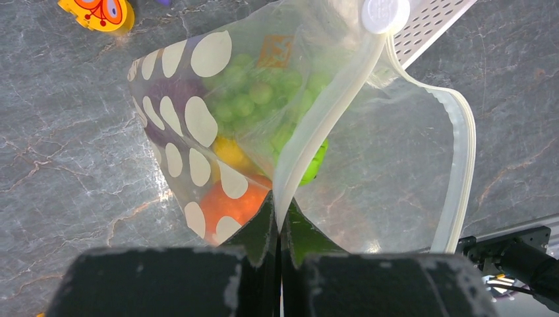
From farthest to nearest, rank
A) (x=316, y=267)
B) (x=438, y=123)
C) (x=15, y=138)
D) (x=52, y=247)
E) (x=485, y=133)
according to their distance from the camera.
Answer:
(x=485, y=133), (x=438, y=123), (x=52, y=247), (x=15, y=138), (x=316, y=267)

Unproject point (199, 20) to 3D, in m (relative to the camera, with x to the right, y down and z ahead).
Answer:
(-0.087, -0.142, 0.290)

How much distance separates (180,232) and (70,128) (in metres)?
0.16

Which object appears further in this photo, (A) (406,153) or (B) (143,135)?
(A) (406,153)

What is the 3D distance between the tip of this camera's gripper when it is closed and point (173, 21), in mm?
234

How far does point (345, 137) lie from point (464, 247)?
32.1cm

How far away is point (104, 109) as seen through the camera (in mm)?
288

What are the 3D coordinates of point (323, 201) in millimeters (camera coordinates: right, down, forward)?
(54, 56, 389)

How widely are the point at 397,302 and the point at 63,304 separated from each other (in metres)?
0.04

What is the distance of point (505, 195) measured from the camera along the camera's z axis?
0.49 metres

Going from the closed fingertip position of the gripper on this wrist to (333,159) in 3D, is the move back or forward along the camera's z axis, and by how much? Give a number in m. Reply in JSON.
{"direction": "forward", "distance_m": 0.227}

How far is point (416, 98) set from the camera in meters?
0.39

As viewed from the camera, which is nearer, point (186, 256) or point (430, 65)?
point (186, 256)

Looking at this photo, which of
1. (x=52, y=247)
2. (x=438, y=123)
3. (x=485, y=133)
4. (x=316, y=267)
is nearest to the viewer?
(x=316, y=267)

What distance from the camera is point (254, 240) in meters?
0.08

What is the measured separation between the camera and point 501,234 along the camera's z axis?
20.12 inches

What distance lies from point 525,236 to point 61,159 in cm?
72.2

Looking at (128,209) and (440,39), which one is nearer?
(128,209)

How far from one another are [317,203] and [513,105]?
1.145ft

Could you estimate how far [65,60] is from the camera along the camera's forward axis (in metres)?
0.27

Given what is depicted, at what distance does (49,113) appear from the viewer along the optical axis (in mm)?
276

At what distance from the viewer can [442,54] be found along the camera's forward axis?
380mm

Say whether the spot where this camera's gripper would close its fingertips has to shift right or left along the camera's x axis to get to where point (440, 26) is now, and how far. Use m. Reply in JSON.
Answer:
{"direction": "right", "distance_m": 0.157}

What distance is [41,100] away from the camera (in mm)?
271

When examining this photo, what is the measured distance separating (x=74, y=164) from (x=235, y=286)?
1.102 ft

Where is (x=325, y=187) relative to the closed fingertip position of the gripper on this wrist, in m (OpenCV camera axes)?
(0.058, 0.020, 0.235)

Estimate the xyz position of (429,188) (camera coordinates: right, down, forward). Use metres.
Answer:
(0.224, 0.045, 0.436)
